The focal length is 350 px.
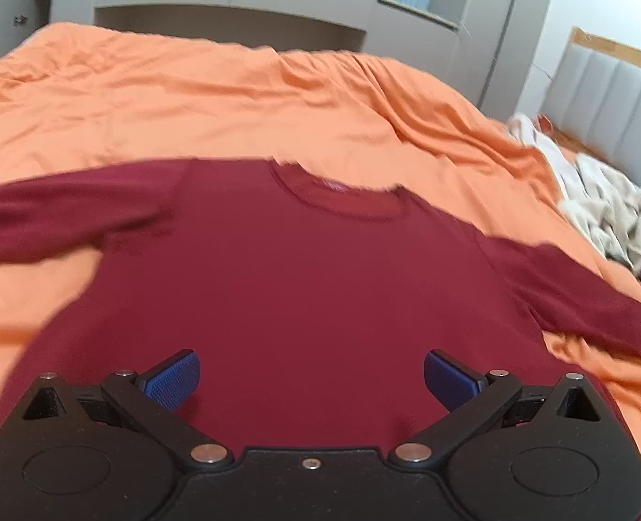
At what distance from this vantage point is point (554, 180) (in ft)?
2.07

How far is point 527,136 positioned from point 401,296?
826 mm

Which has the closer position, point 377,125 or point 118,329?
point 118,329

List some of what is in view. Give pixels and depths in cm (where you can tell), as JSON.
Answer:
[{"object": "orange bedcover", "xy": [168, 102], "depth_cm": 56.2}, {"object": "dark red long-sleeved shirt", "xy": [289, 283], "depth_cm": 25.1}, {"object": "grey padded headboard", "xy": [620, 106]}]

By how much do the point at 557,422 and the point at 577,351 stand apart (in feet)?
1.04

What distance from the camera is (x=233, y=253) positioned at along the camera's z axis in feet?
0.88

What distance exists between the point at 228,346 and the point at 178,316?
0.04m

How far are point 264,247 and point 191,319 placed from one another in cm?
9.4

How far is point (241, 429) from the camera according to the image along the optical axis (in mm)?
165

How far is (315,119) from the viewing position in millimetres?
618

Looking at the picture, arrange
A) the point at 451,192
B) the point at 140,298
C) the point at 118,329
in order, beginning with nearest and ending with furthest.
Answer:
the point at 118,329 → the point at 140,298 → the point at 451,192

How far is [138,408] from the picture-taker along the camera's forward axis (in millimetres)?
73

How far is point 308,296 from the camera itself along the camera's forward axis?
245 millimetres

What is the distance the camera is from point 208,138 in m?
0.45

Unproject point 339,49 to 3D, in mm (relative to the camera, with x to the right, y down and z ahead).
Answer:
(101, -1058, 1520)

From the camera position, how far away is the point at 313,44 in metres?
1.49

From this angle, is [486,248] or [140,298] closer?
[140,298]

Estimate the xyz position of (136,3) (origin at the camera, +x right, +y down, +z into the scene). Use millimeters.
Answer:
(-826, -1184, 1098)
